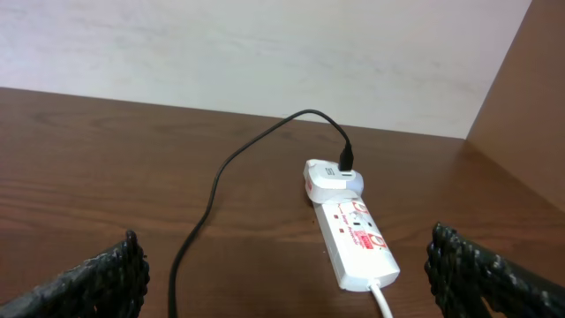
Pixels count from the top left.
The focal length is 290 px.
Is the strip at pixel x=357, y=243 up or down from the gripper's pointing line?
Down
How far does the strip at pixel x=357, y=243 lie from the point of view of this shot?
About 29.5 centimetres
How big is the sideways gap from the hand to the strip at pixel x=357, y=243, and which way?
7.9 centimetres to the right
